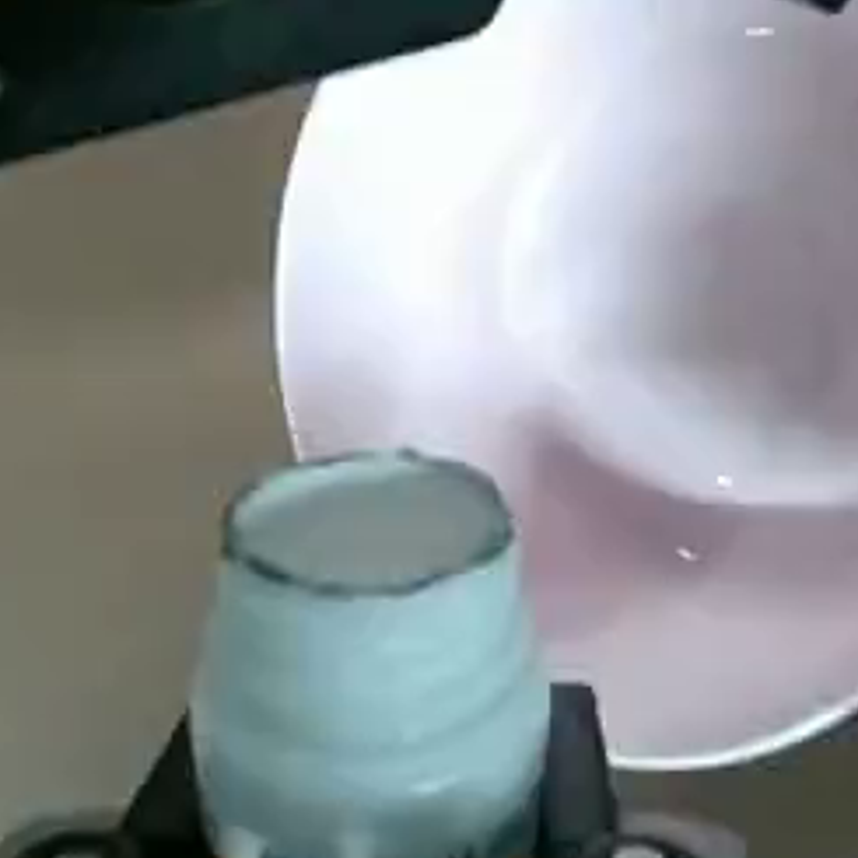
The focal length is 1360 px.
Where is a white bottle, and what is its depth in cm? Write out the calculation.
Location: (369, 688)
Endpoints: (201, 787), (537, 787)
Size in the image = 537 - 201 = 336 px
True size ≈ 2.9 cm
Distance from the camera = focal length × true size / size in the image = 1360 × 2.9 / 336 = 11.7 cm
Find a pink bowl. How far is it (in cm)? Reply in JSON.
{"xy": [688, 250], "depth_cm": 22.4}
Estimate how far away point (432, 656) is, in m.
0.112
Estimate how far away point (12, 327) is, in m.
0.419
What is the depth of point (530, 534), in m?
0.227
